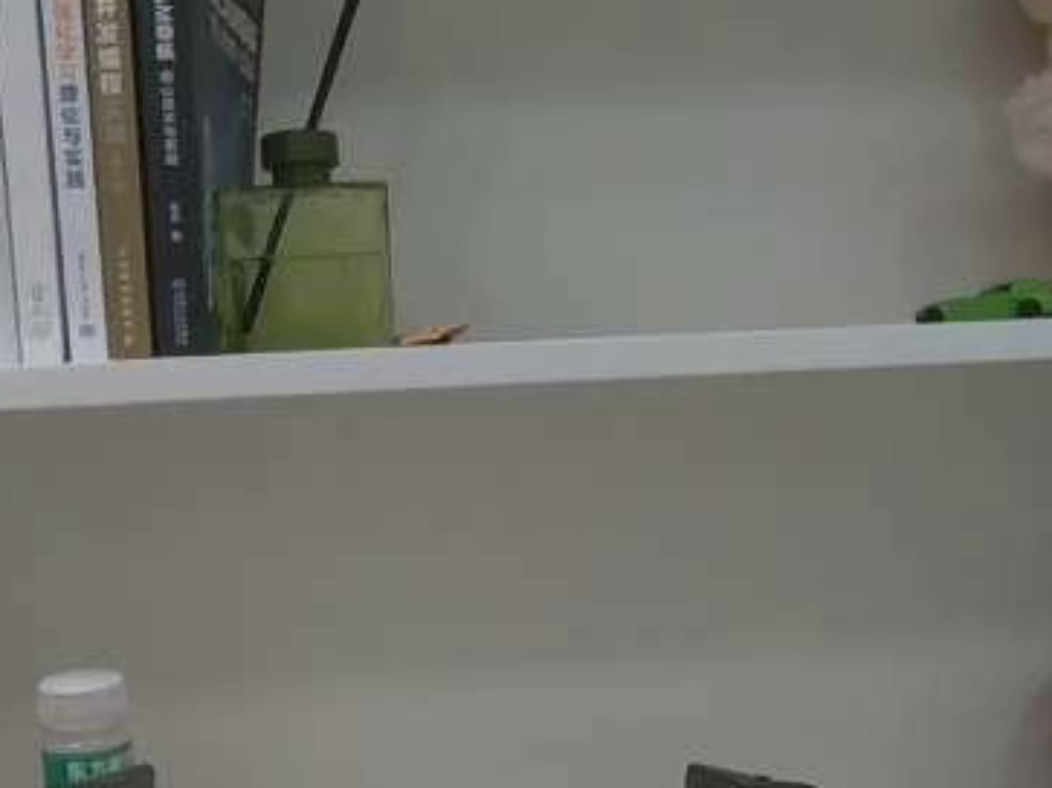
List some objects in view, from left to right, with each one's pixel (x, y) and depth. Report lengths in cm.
1. plastic bottle: [82, 714], 51.3 cm
2. green glass diffuser bottle: [302, 262], 59.4 cm

